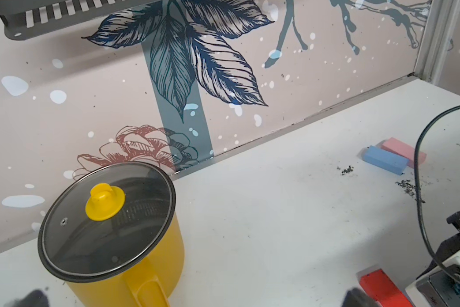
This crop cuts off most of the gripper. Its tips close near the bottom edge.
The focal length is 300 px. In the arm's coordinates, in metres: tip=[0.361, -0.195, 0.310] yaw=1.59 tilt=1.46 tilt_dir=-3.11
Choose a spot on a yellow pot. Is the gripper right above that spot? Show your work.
Yellow pot: pixel (108, 243)
Where the gripper would land: below the image
Gap right in the image ≈ -0.123 m
Gap up in the image ≈ 0.163 m
Image right, in the arm's axes = (cos(yaw), sin(yaw)) = (cos(1.59), sin(1.59)) = (-0.019, 1.000)
Image up, in the arm's axes = (-sin(yaw), cos(yaw)) = (-1.000, -0.019)
Move = gap right × image right + gap up × image up = -0.123 × (-0.019, 1.000) + 0.163 × (-1.000, -0.019) = (-0.161, -0.126) m
Goal = tip + move = (0.361, -0.195) + (-0.161, -0.126) = (0.200, -0.321) m
Length of the move = √((-0.161)² + (-0.126)²) = 0.204 m
Lined up (within 0.02 m)? 0.204 ≥ 0.02, so no
